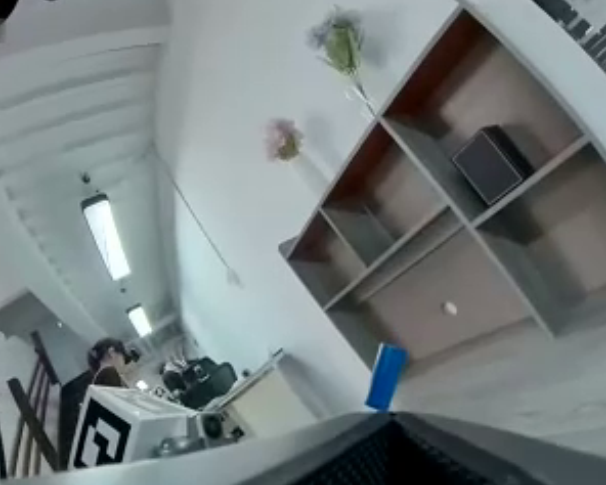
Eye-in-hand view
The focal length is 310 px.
how far away is point <172, 222> from point <494, 402>
Measure in cm.
Answer:
~291.2 centimetres
Depth to point <494, 402>, please. Measure in cm.
Answer:
~41.0 centimetres
From this vantage point, how far off is point <600, 123> in cm?
Answer:
~34.3 centimetres
Looking at this photo, what's the depth of point <545, 267> in cm?
Answer:
~49.1 centimetres
